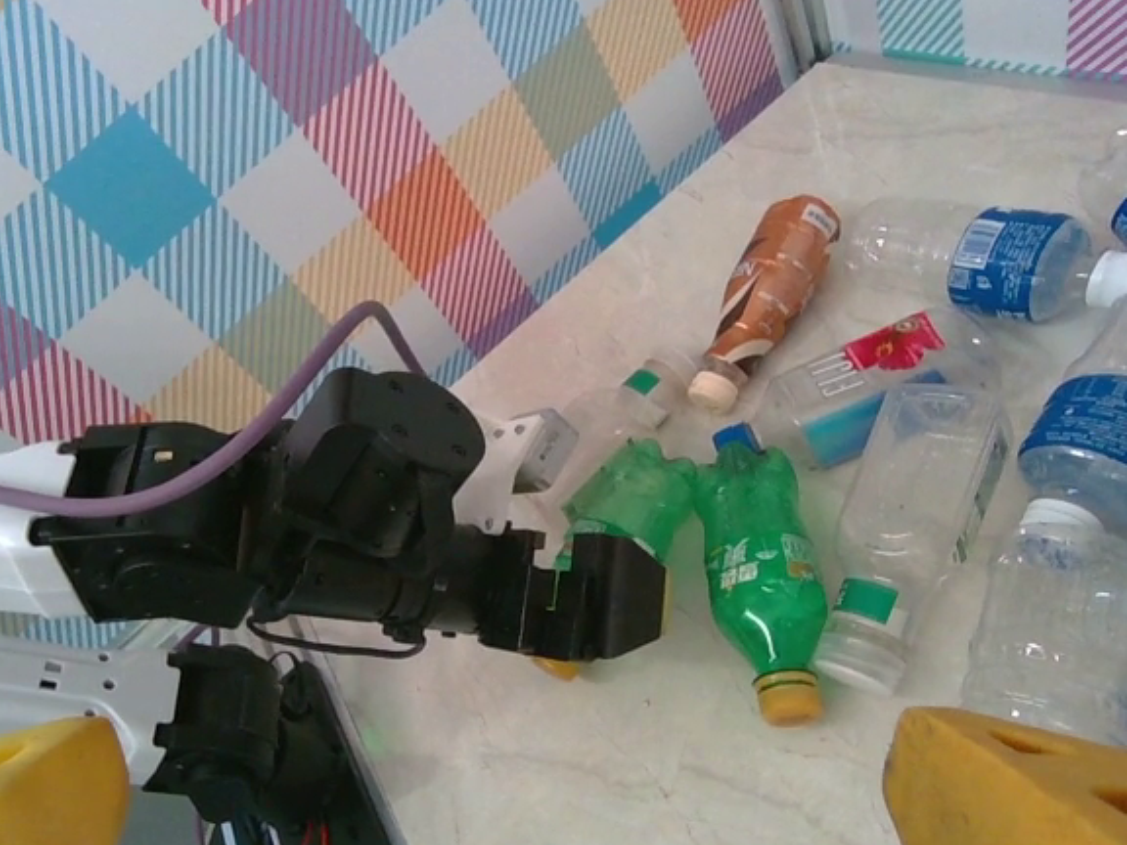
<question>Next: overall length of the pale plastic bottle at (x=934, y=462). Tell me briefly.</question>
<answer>Approximately 0.167 m.</answer>
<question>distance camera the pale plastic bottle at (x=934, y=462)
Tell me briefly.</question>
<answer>Roughly 0.395 m.</answer>
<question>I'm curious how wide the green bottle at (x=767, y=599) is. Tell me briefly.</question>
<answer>Best guess: 0.057 m.</answer>
